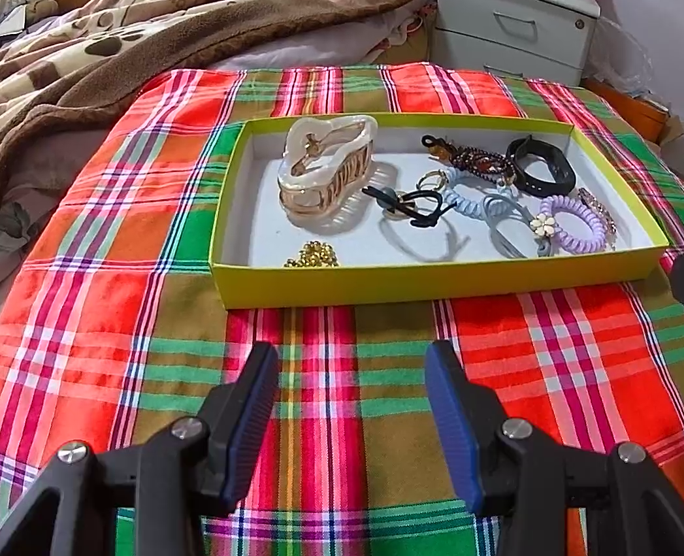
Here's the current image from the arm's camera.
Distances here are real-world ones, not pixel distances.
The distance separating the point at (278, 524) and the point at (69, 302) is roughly 177 mm.
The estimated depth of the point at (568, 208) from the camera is 259 mm.
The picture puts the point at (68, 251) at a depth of 234 mm.
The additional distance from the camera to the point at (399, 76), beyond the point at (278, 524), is 253 mm.
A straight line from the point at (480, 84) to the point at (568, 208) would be 206 mm long.
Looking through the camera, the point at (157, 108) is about 367 mm away.
